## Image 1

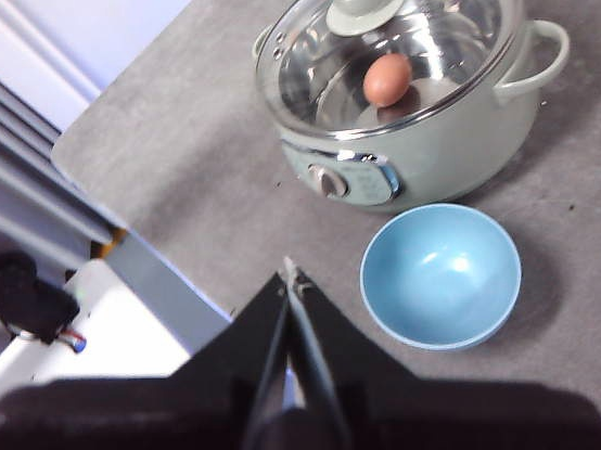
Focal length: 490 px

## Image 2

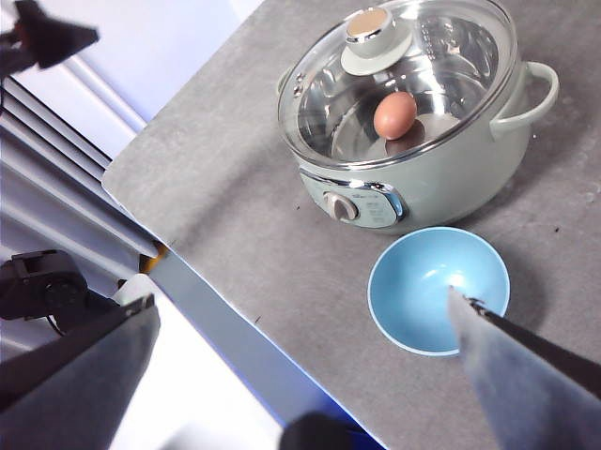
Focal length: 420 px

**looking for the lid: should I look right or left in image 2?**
Right

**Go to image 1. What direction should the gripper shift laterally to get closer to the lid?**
Right

